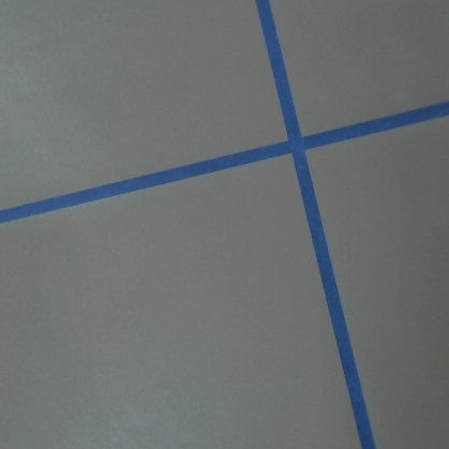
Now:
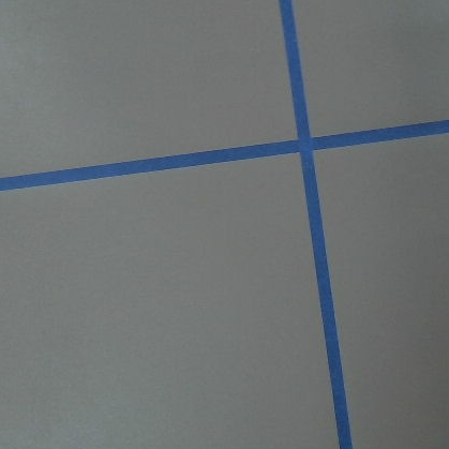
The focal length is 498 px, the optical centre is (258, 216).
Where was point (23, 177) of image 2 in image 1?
[19, 208]
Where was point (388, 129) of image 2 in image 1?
[384, 118]
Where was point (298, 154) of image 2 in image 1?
[290, 156]
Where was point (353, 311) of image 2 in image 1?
[364, 315]
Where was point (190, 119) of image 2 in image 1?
[176, 132]
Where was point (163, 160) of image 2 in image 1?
[153, 176]
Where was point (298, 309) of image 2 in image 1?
[306, 317]
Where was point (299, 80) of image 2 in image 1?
[284, 78]
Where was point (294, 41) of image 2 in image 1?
[275, 38]
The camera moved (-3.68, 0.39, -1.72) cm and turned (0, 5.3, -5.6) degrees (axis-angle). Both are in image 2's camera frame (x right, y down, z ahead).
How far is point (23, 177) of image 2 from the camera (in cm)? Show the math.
In image 1: (19, 208)
Lens distortion: small
Without the rotation = (19, 208) rotated by (0, -5.3, 5.6) degrees = (-38, 181)
Parallax in x = -38 - 23 = -61 px
Pixels from centre = -38 - 258 = -296 px
Depth = (focal length · move right - pixels from centre · move ahead) / parallax = (498 · (-3.68) - (-296) · (-1.72)) / (-61) = (-1832.64 - 509.12) / (-61) = -2341.76 / (-61) = 38.4 cm
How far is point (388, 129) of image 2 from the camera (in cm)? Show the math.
In image 1: (384, 118)
Lens distortion: small
Without the rotation = (384, 118) rotated by (0, -5.3, 5.6) degrees = (345, 130)
Parallax in x = 345 - 388 = -43 px
Pixels from centre = 345 - 258 = 87 px
Depth = (focal length · move right - pixels from centre · move ahead) / parallax = (498 · (-3.68) - 87 · (-1.72)) / (-43) = (-1832.64 - (-149.64)) / (-43) = -1683 / (-43) = 39.1 cm
